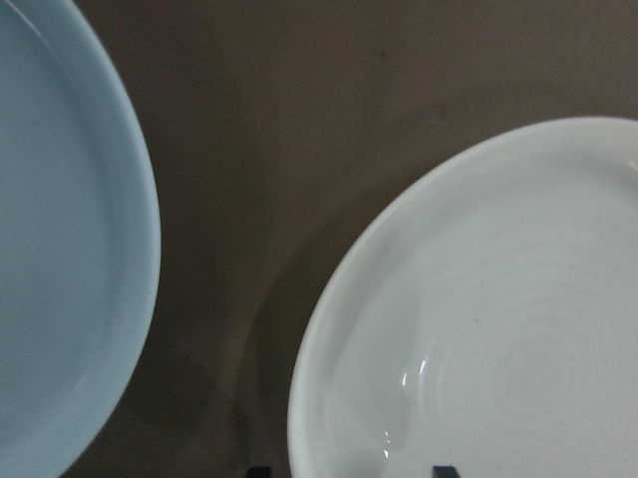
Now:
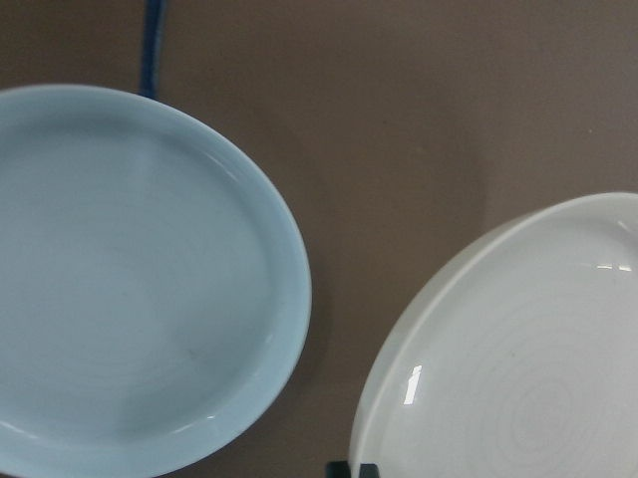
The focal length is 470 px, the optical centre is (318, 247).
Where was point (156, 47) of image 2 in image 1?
out of view
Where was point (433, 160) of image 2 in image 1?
[451, 144]
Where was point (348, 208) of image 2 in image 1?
[286, 186]
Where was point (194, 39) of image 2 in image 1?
out of view
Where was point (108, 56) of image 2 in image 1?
out of view
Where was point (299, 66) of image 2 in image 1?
out of view
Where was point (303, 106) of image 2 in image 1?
out of view
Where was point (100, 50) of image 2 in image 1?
out of view
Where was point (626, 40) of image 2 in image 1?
out of view
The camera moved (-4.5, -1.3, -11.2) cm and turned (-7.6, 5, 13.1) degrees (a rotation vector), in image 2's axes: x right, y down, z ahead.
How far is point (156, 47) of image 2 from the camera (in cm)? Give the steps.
Same point in image 1: out of view, so can't triangulate
Depth: about 20.5 cm
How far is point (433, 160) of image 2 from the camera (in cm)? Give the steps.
Same point in image 1: (451, 144)
Lens distortion: small
Without the rotation = (451, 144) rotated by (7.6, -5, -13.1) degrees = (378, 55)
Disparity in y = 55 - 160 = -105 px
Pixels from centre = 55 - 247 = -192 px
Depth = (focal length * move down - pixels from centre * move ahead) / disparity = (470 * (-1.3) - (-192) * (-11.2)) / (-105) = (-611 - 2150.4) / (-105) = -2761.4 / (-105) = 26.3 cm
